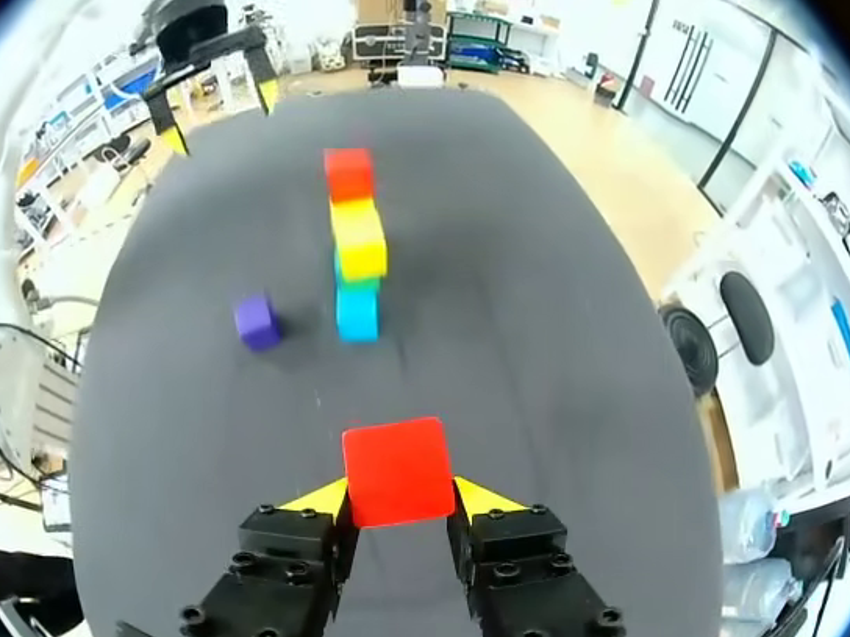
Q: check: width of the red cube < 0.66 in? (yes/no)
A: No
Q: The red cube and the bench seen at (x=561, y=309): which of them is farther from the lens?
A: The bench sits farther back.
